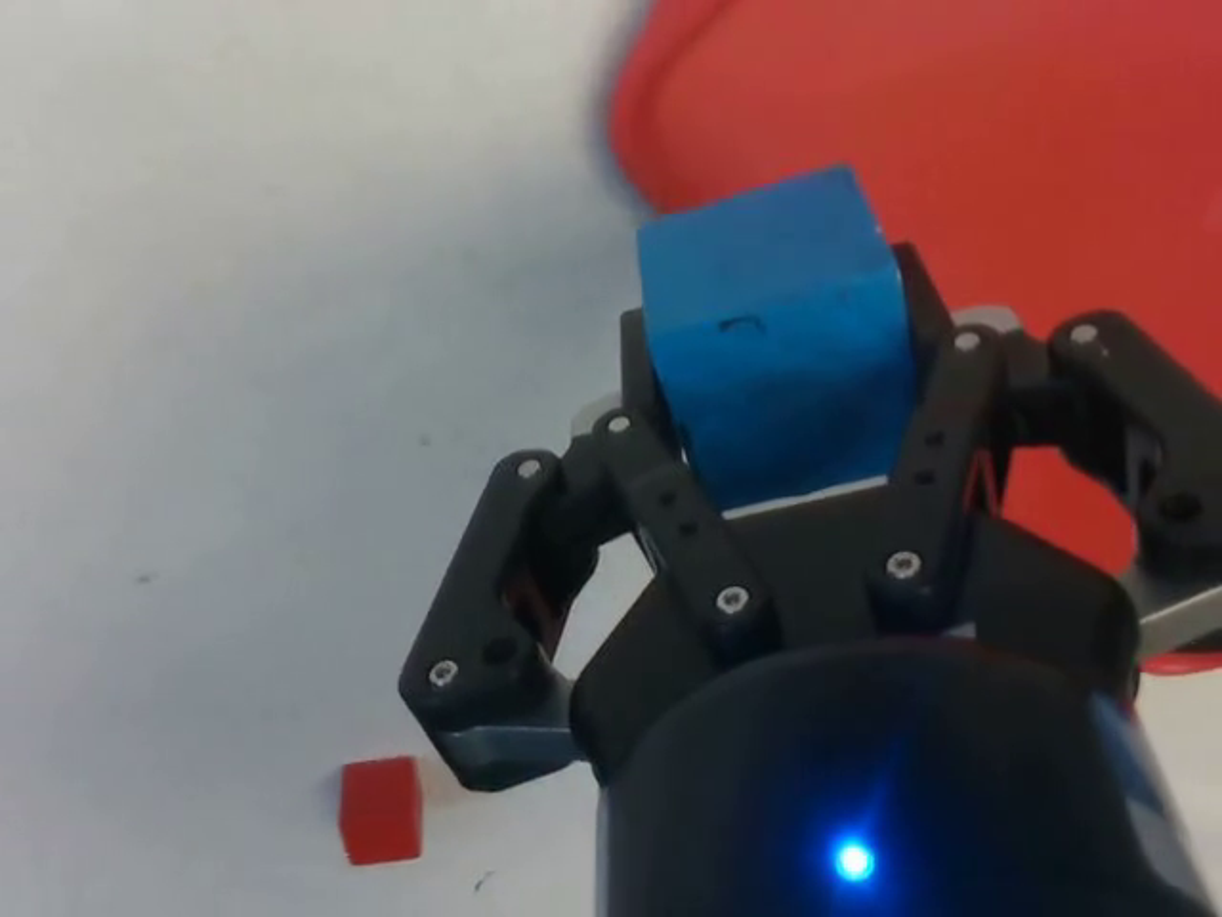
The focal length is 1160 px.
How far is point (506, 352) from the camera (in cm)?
37.2
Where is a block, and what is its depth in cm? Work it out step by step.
Pixel: (379, 797)
Edges: (375, 762), (386, 862)
Size in the image = sqrt((386 - 375)**2 + (862 - 762)**2) = 101 px
Physical size ~ 4.0 cm
Distance from the camera = focal length * physical size / size in the image = 1160 * 4.0 / 101 = 45.9 cm
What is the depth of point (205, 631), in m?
0.429
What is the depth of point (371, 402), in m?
0.378
